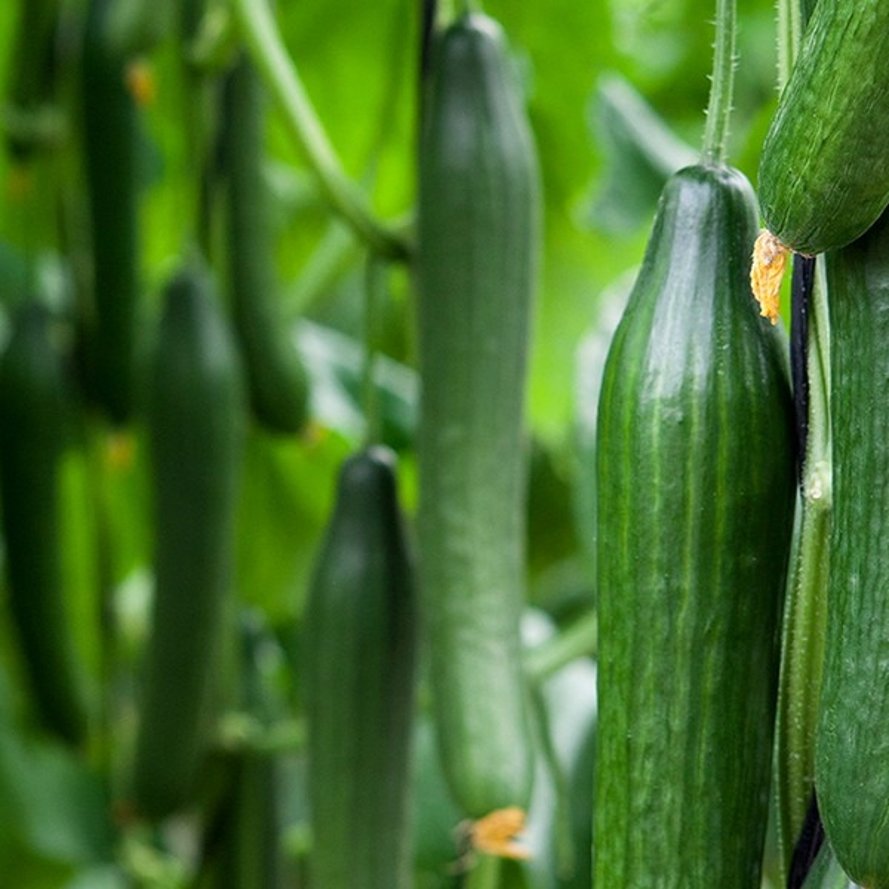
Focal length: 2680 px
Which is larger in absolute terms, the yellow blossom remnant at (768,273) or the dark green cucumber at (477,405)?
dark green cucumber
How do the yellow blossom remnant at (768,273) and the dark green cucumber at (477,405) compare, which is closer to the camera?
yellow blossom remnant
